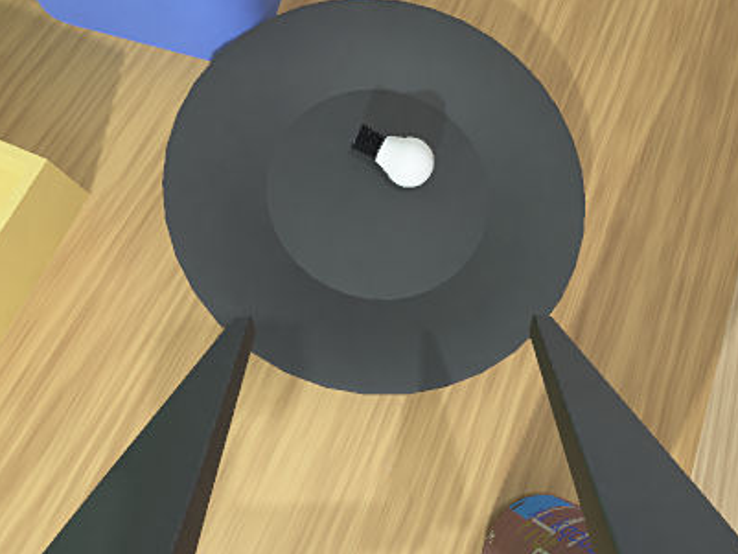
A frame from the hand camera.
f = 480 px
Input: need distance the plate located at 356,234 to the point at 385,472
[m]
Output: 0.097m
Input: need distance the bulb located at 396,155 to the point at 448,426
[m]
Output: 0.114m
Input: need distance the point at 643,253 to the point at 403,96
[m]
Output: 0.136m
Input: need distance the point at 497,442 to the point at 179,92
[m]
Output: 0.207m
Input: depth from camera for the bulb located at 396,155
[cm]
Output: 19.6cm
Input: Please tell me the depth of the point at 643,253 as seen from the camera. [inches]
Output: 8.8in
